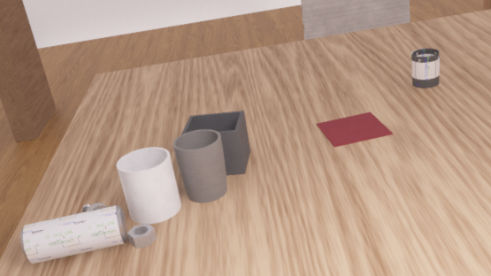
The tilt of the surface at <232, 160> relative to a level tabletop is 90 degrees.
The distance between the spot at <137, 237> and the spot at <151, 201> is 64 mm.
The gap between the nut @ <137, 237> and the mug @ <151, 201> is 25 mm.
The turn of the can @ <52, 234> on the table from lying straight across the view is 10 degrees.
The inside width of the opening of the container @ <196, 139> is 63 mm.
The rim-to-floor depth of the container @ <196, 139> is 86 mm.
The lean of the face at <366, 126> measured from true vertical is 90 degrees.
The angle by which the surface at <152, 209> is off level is 90 degrees.
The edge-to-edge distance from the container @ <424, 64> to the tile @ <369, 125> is 138 mm.
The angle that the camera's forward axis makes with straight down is 66 degrees.
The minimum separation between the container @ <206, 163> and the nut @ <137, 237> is 90 mm.
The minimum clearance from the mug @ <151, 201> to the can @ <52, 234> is 22 mm.
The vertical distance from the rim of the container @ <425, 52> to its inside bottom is 60 mm.
